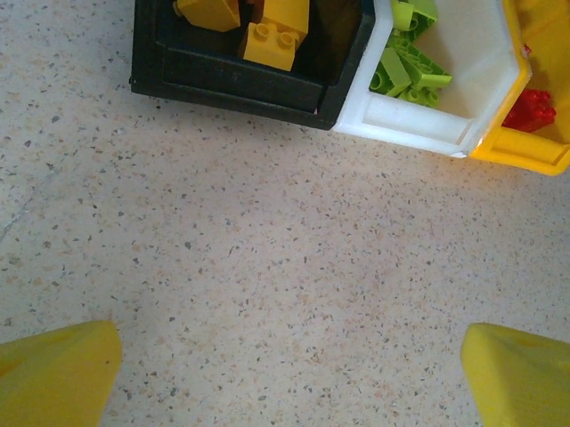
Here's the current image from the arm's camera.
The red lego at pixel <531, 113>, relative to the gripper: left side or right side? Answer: right
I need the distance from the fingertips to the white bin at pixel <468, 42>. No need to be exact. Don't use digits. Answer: twenty-eight centimetres
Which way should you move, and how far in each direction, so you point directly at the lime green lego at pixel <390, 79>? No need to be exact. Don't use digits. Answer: seven centimetres to the right, then five centimetres up
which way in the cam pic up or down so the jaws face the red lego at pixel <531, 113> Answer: up
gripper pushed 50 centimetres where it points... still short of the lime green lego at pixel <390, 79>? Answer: no
